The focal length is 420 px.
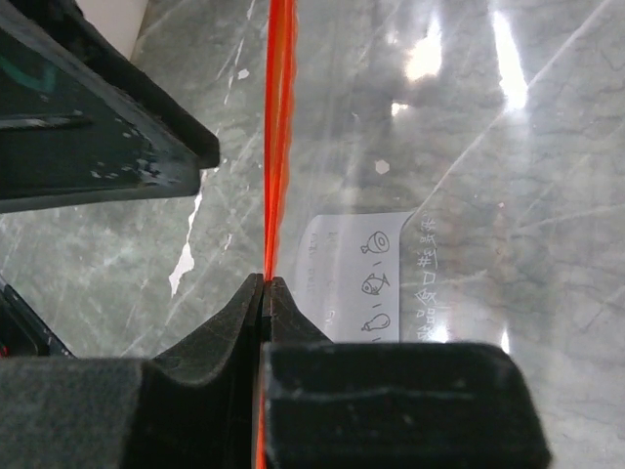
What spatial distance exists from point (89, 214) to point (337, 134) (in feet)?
0.795

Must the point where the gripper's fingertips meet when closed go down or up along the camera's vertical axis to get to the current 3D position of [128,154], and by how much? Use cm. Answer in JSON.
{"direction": "up", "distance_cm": 4.2}

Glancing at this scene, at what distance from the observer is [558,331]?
16.4cm

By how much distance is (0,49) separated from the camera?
108mm

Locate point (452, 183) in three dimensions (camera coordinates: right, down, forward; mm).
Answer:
(60, -22, 187)

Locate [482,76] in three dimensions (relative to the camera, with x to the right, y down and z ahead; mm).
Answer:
(71, -66, 182)

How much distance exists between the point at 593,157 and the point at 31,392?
18.4 centimetres

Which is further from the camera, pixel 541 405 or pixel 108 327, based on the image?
pixel 108 327

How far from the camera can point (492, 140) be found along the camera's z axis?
0.179m

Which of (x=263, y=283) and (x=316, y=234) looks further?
(x=316, y=234)

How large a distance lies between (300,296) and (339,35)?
0.138 metres

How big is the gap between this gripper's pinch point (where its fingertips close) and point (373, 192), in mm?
83

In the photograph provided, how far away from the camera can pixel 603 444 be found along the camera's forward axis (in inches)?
6.13

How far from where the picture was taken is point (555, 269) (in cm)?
16.6

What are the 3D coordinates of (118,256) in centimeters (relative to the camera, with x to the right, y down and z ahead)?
(-15.1, 1.7, 32.0)

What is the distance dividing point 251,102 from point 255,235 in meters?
0.080

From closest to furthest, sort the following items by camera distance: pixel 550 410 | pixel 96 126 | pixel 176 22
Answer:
pixel 96 126
pixel 550 410
pixel 176 22

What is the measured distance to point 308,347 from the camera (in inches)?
1.31

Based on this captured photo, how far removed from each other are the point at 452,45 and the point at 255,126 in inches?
4.47

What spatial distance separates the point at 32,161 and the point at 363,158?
0.467 ft

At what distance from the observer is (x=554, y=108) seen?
16.8cm

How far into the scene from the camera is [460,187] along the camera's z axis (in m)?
0.185

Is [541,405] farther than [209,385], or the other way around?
[541,405]

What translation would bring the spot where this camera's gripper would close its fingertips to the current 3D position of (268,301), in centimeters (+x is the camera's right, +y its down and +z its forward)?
(0.5, 0.0, -3.7)

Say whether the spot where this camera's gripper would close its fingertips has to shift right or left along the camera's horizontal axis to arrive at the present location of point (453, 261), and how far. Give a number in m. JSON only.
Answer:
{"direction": "right", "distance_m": 0.076}

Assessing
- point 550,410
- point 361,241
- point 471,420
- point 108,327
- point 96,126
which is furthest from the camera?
point 108,327

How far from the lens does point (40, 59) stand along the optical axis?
111 mm
